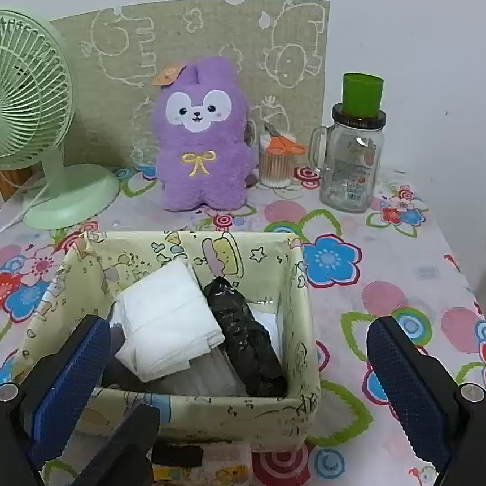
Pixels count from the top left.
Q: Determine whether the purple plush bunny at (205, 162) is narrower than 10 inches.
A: Yes.
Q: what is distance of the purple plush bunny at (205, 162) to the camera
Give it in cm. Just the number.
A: 45.1
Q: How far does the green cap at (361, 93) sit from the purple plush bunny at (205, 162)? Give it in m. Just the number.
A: 0.219
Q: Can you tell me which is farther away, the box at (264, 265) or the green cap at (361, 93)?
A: green cap
